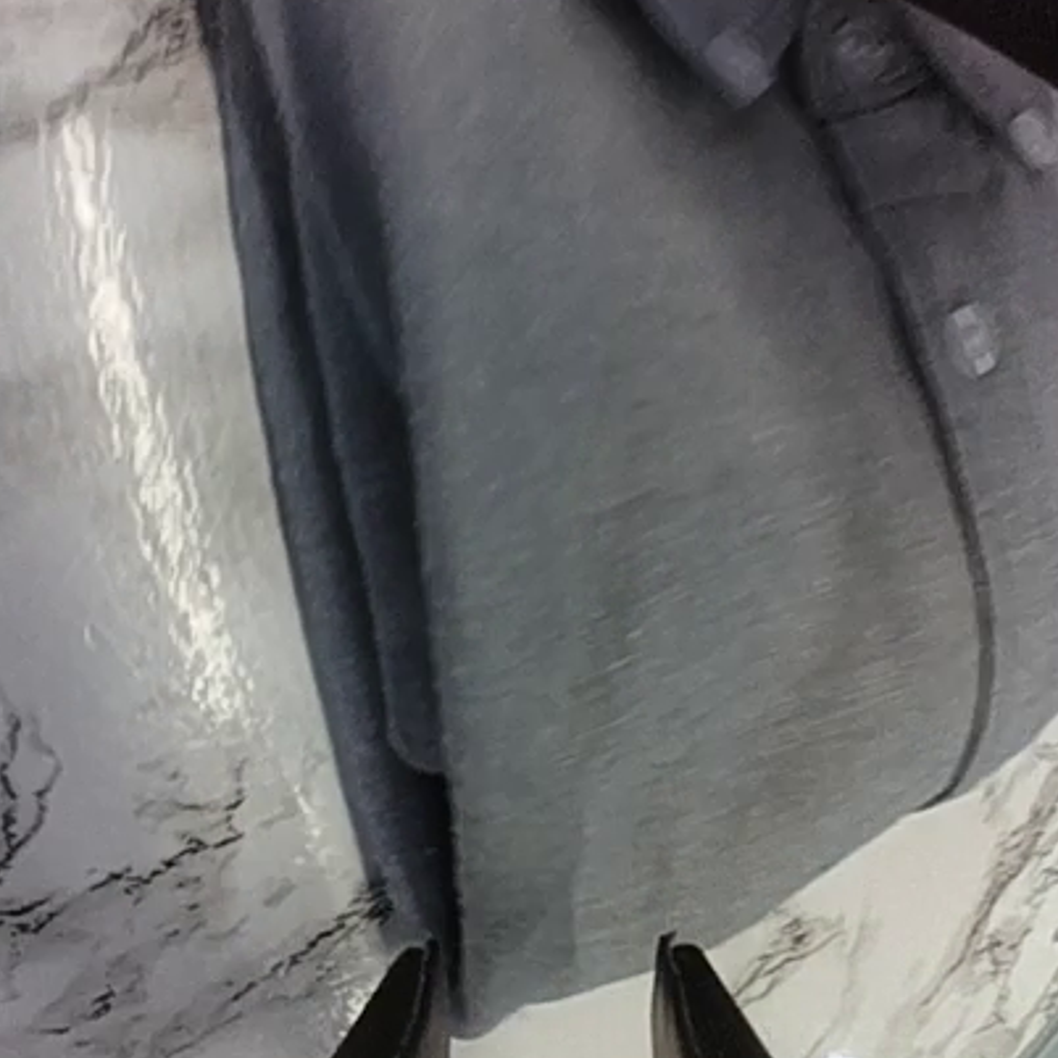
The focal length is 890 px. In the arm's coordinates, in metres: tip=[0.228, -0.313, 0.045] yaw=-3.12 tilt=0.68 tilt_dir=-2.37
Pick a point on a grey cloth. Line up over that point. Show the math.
Grey cloth: at (727, 356)
Spot straight below the gripper: (413, 875)
Offset right in the image ≈ 0.050 m
Offset up in the image ≈ 0.080 m
Image right, in the arm's axes = (cos(yaw), sin(yaw)) = (cos(-3.12), sin(-3.12)) = (-1.000, -0.022)
Image up, in the arm's axes = (-sin(yaw), cos(yaw)) = (0.022, -1.000)
Move = offset right × image right + offset up × image up = 0.050 × (-1.000, -0.022) + 0.080 × (0.022, -1.000) = (-0.048, -0.081) m
Target = tip + move = (0.228, -0.313) + (-0.048, -0.081) = (0.180, -0.394) m
Distance to move = √((-0.048)² + (-0.081)²) = 0.094 m
Already lined up (within 0.02 m)? 0.094 ≥ 0.02, so no
